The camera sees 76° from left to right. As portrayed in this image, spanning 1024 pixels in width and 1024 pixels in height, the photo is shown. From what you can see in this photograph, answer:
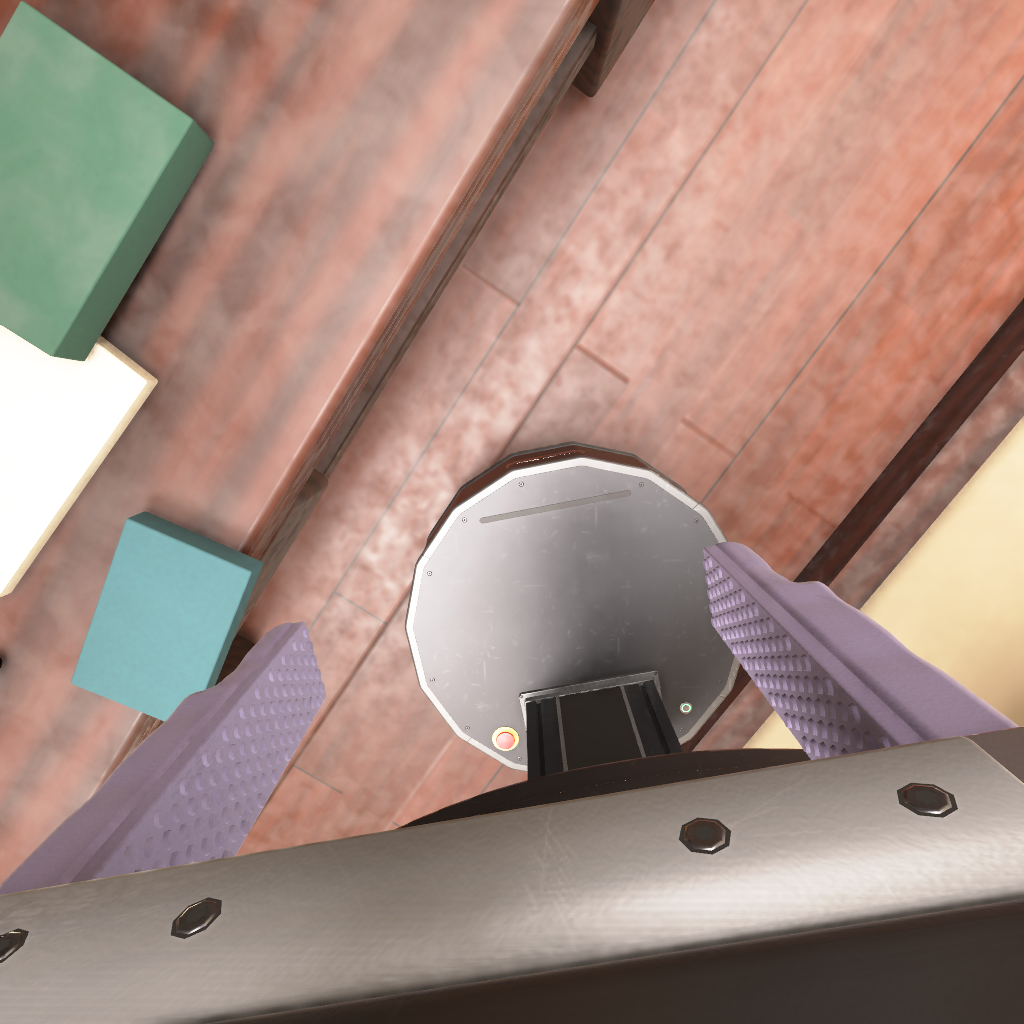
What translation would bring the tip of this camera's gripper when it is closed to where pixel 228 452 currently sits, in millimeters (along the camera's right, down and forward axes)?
(-217, -77, 321)

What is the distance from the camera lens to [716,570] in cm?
16.4

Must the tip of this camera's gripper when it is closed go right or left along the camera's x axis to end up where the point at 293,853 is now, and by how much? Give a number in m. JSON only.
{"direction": "left", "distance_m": 0.023}

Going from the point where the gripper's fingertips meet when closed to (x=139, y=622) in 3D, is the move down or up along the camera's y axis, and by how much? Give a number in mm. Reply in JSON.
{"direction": "down", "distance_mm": 54}

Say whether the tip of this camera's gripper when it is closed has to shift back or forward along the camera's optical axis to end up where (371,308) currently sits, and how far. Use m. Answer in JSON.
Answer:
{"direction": "forward", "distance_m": 0.296}

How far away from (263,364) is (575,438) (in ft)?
2.849

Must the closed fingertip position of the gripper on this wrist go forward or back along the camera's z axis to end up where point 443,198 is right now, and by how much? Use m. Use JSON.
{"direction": "forward", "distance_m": 0.279}

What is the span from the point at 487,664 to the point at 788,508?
2.253 ft

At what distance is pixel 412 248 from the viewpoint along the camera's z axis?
469mm

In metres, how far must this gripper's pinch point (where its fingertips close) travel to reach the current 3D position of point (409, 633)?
0.977

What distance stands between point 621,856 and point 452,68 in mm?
508

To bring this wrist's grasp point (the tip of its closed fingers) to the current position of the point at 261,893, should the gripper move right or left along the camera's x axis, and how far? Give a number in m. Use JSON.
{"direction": "left", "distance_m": 0.025}

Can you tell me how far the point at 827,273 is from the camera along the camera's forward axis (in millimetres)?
1225

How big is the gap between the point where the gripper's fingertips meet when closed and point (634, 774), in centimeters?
30.7

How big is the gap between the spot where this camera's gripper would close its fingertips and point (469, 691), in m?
1.010

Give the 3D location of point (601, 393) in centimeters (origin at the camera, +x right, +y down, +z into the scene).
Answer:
(17.4, -23.1, 127.8)

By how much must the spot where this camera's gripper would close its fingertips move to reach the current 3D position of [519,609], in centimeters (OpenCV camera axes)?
(1.4, 13.4, 93.1)

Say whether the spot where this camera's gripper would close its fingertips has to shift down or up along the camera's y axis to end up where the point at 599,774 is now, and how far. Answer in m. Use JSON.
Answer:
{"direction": "down", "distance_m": 0.148}

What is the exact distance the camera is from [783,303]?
1238mm

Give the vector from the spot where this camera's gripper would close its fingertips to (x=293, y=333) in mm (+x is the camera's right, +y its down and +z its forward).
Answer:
(-160, -163, 300)
